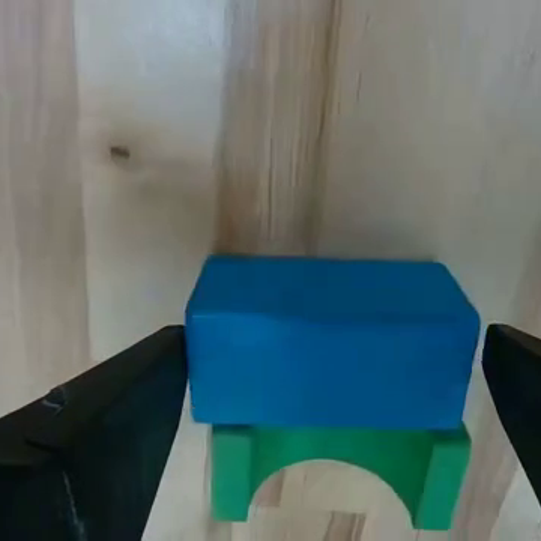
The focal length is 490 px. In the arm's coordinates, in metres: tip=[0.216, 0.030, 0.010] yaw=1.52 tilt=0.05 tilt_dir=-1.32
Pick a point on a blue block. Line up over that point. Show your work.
Blue block: at (331, 343)
Where the gripper would land: (348, 349)
Error right in the image ≈ -0.004 m
Error up in the image ≈ 0.007 m
Image right, in the arm's axes = (cos(yaw), sin(yaw)) = (cos(1.52), sin(1.52)) = (0.051, 0.999)
Image up, in the arm's axes = (-sin(yaw), cos(yaw)) = (-0.999, 0.051)
Move = error right × image right + error up × image up = -0.004 × (0.051, 0.999) + 0.007 × (-0.999, 0.051) = (-0.007, -0.004) m
New position = tip + move = (0.216, 0.030) + (-0.007, -0.004) = (0.209, 0.026) m
Distance to move = √((-0.007)² + (-0.004)²) = 0.008 m
Already lined up (within 0.02 m)? 0.008 < 0.02, so yes
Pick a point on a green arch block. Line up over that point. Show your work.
Green arch block: at (445, 478)
Where the gripper would land: (348, 349)
Error right in the image ≈ 0.024 m
Error up in the image ≈ -0.032 m
Image right, in the arm's axes = (cos(yaw), sin(yaw)) = (cos(1.52), sin(1.52)) = (0.051, 0.999)
Image up, in the arm's axes = (-sin(yaw), cos(yaw)) = (-0.999, 0.051)
Move = error right × image right + error up × image up = 0.024 × (0.051, 0.999) + (-0.032) × (-0.999, 0.051) = (0.033, 0.022) m
New position = tip + move = (0.216, 0.030) + (0.033, 0.022) = (0.249, 0.052) m
Distance to move = √(0.033² + 0.022²) = 0.040 m
Already lined up (within 0.02 m)? 0.040 ≥ 0.02, so no
